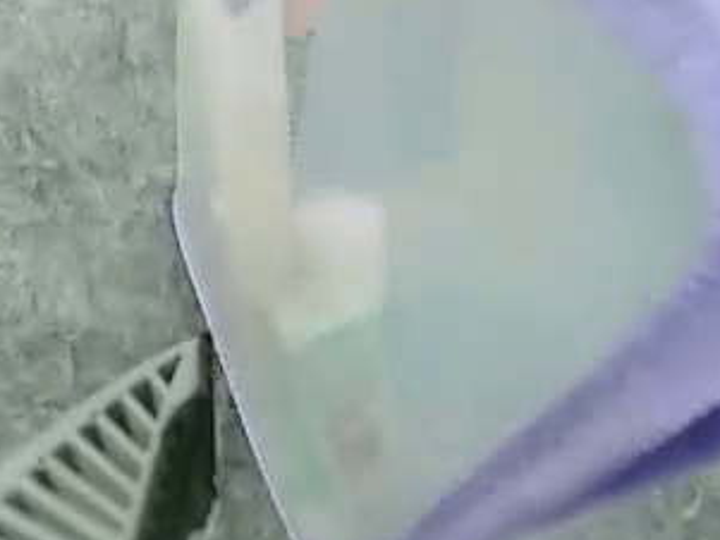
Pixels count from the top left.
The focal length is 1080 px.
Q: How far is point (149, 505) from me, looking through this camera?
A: ~10.2 centimeters
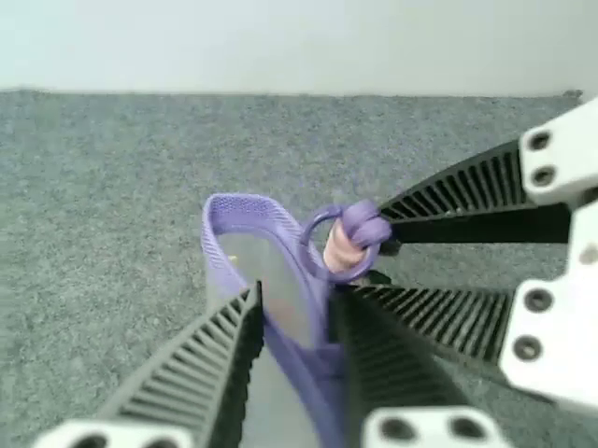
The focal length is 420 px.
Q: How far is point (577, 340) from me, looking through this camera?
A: ~8.4 centimeters
